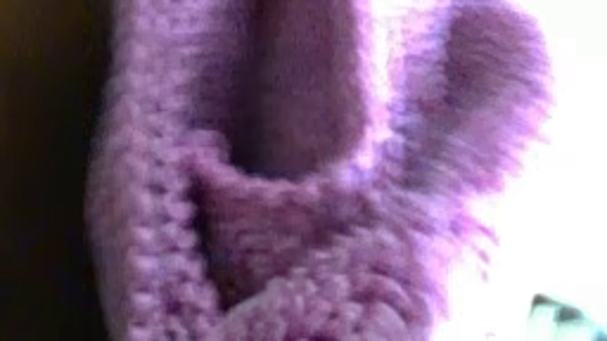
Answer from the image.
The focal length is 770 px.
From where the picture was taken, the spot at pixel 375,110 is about 9.1 centimetres away.
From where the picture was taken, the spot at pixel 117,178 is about 8.1 centimetres away.
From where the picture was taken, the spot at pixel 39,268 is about 9.3 centimetres away.
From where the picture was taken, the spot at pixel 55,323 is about 9.9 centimetres away.
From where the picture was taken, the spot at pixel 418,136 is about 9.3 centimetres away.
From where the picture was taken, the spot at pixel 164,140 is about 8.3 centimetres away.
